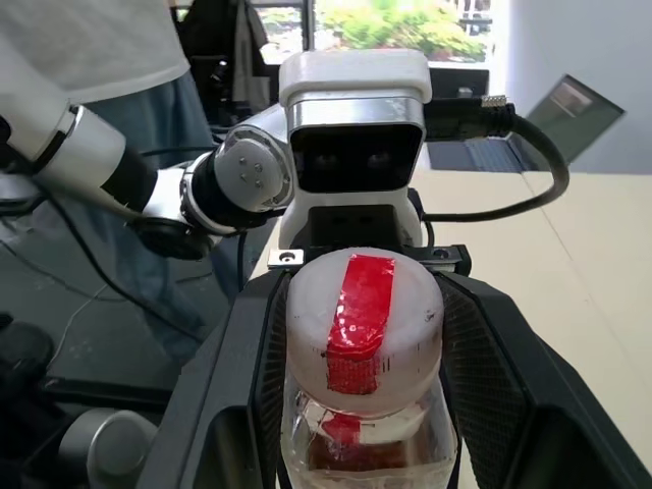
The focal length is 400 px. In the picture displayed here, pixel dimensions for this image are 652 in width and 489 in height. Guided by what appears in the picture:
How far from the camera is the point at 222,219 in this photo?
31.6cm

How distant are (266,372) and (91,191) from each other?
276 mm

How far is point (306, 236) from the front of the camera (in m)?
0.15

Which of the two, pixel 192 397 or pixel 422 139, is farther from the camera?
pixel 422 139

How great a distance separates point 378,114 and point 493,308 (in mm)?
64

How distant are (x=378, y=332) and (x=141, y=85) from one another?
2.438ft

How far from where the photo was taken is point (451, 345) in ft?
0.26

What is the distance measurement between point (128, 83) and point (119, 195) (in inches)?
18.84

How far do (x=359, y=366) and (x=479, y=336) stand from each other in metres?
0.02

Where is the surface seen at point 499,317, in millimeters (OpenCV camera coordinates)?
(33, 13, 72)

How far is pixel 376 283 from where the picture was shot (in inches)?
3.63

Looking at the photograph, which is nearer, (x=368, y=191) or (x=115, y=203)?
(x=368, y=191)

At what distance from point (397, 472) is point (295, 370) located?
40 millimetres

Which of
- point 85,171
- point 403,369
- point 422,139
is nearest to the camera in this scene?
point 403,369

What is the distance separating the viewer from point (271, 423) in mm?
67

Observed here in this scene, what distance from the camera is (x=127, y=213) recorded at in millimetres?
311

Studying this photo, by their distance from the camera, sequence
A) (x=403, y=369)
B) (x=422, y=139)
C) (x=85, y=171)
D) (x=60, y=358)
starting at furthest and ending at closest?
(x=60, y=358), (x=85, y=171), (x=422, y=139), (x=403, y=369)

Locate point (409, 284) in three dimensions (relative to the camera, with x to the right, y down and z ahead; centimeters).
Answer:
(2.0, 0.9, 9.1)

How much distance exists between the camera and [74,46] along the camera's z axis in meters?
0.60

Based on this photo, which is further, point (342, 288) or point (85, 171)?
point (85, 171)

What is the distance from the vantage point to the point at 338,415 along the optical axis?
0.09 metres

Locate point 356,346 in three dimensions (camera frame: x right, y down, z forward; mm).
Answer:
(7, 21, 81)

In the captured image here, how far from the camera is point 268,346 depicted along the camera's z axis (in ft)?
0.22
